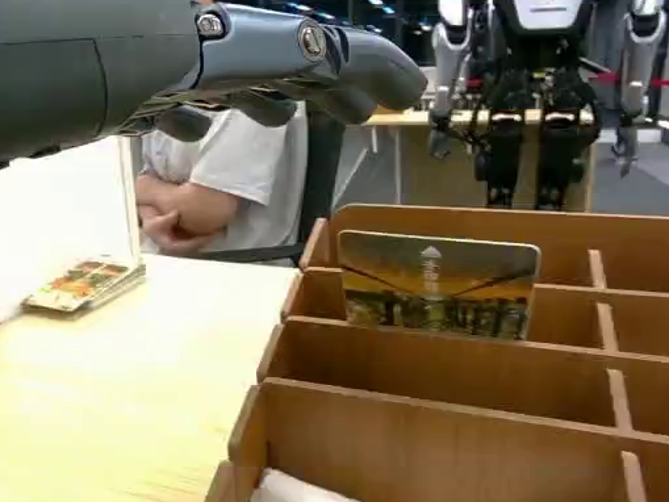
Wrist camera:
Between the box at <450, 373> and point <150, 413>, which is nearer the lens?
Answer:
The box at <450, 373>
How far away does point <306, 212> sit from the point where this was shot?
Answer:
0.888 m
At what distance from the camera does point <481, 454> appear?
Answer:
0.164 m
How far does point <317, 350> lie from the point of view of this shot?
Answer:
0.195 m
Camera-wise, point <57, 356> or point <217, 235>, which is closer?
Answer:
Point <57, 356>
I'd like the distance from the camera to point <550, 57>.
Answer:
2.023 m
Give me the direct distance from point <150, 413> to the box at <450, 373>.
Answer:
0.223 m
